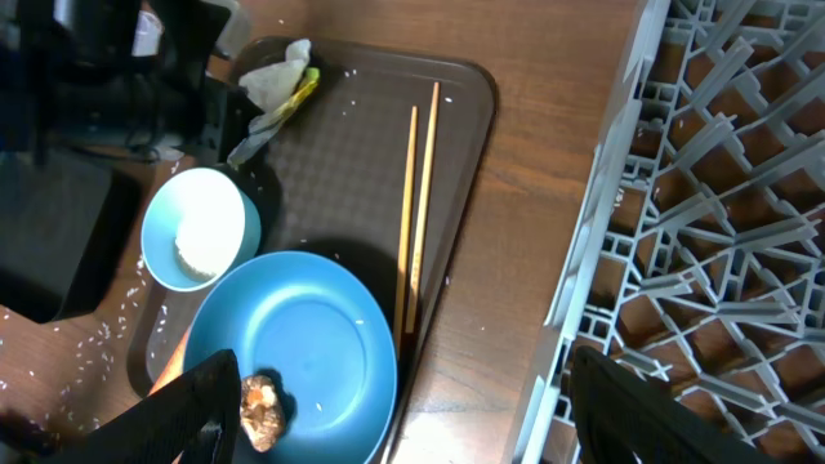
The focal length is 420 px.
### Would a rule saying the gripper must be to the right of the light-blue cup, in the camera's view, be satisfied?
yes

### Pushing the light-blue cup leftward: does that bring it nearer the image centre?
no

